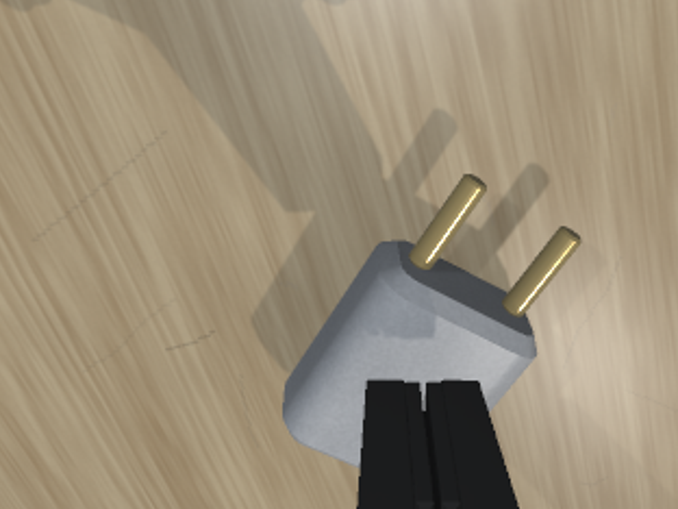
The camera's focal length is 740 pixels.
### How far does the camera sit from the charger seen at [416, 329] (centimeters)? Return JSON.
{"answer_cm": 11.9}

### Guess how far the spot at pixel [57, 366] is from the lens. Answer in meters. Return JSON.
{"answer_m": 0.144}

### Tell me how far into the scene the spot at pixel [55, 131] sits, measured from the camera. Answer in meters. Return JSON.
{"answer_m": 0.122}

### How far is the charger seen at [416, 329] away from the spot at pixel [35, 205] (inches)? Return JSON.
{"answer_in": 2.7}

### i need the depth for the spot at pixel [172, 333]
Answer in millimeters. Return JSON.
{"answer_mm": 141}

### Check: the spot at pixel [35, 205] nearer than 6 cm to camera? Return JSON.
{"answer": false}

